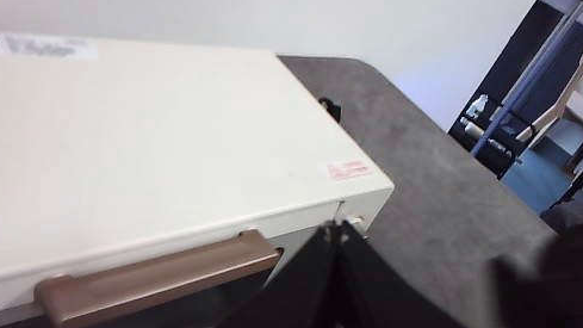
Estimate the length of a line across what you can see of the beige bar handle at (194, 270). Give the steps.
Real size ~ 13.1 cm
Edges: (44, 308), (277, 250)
Apparent size = sqrt((277 - 44)**2 + (308 - 250)**2) = 240 px
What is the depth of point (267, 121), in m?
0.44
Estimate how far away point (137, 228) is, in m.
0.29
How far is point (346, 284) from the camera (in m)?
0.10
